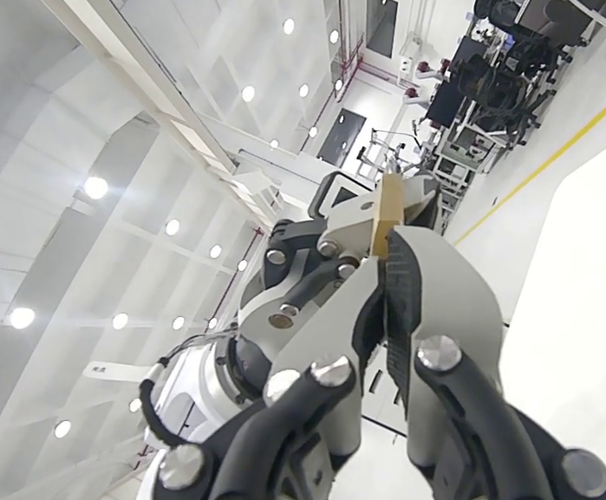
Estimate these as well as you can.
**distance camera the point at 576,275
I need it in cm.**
40 centimeters

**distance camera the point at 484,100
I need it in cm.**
395 centimeters

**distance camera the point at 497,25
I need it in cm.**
367 centimeters

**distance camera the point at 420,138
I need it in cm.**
596 centimeters

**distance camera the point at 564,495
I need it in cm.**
6 centimeters

